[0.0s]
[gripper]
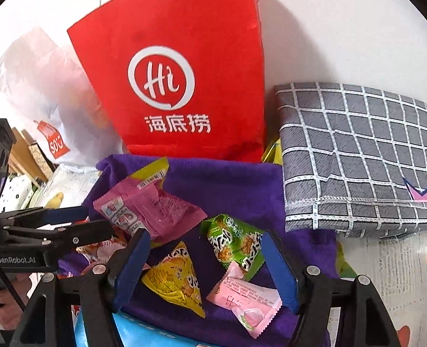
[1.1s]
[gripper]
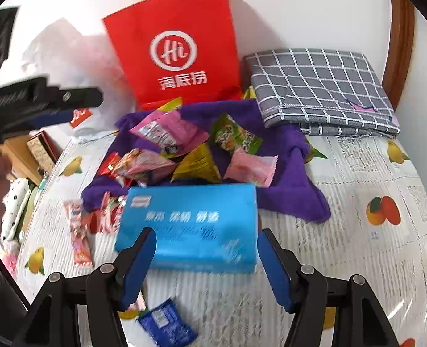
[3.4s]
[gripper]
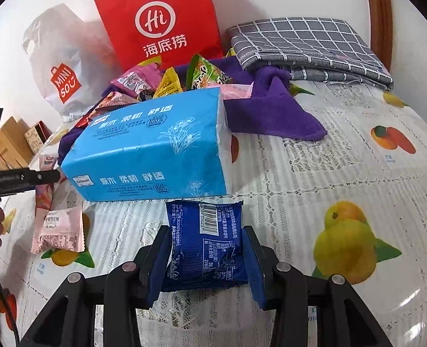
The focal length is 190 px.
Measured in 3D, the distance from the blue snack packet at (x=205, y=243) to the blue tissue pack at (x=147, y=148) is 7.3 cm.
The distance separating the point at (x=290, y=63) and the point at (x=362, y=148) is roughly 17.9 cm.
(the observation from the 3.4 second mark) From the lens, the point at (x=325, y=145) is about 16.8 cm away.
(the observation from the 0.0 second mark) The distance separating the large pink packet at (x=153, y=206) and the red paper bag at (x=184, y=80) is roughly 14.1 cm.
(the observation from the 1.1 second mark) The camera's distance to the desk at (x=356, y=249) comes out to 18.0 cm.
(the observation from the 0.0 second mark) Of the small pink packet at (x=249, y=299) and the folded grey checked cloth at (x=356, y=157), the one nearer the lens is the small pink packet.
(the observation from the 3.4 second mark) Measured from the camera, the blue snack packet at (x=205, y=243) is 10.6 cm away.
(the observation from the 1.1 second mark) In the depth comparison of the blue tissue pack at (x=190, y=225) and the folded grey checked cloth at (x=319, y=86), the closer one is the blue tissue pack.
